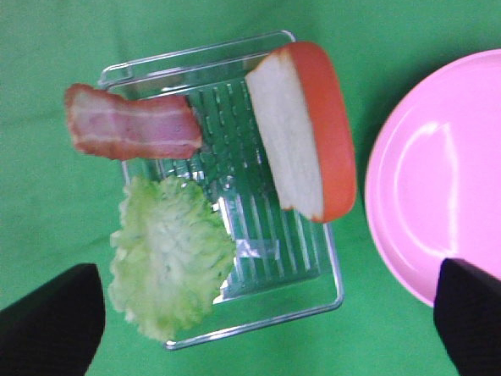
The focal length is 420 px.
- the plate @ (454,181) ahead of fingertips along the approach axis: 21.8 cm.
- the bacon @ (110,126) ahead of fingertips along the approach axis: 16.6 cm.
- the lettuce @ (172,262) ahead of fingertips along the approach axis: 17.1 cm.
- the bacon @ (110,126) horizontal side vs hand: Left.
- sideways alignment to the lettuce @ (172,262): 7.0 cm to the left.
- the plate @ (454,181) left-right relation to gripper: Right.
